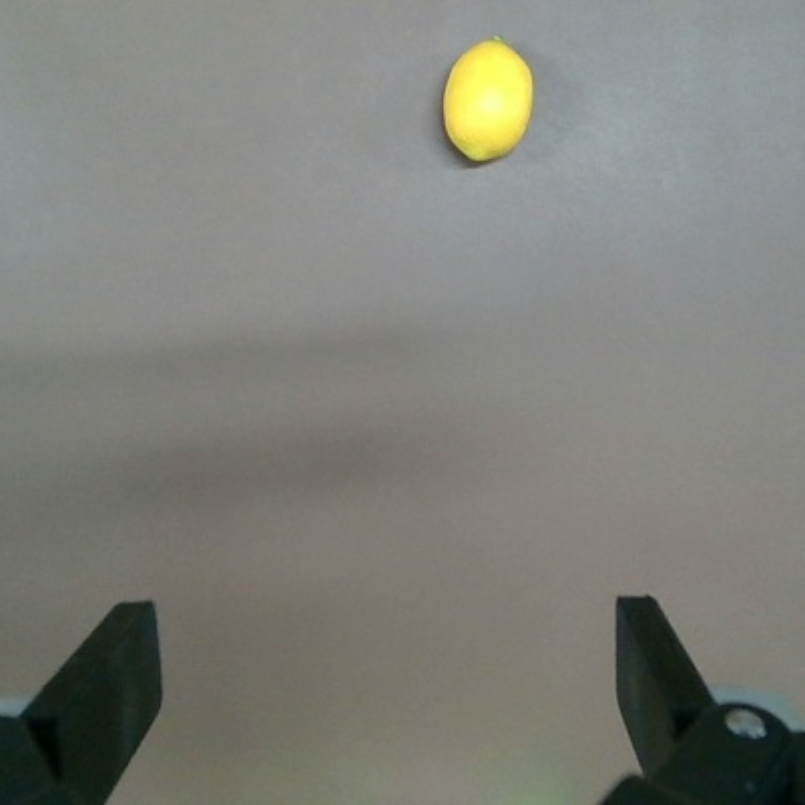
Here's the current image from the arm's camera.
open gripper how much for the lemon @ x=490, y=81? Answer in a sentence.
I'd put it at 6.1 centimeters.

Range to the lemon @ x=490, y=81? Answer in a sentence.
The depth is 53.8 centimeters.

